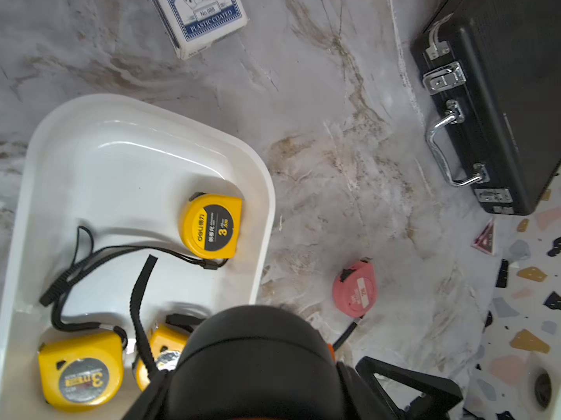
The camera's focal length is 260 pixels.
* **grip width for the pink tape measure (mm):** 59
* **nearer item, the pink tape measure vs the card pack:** card pack
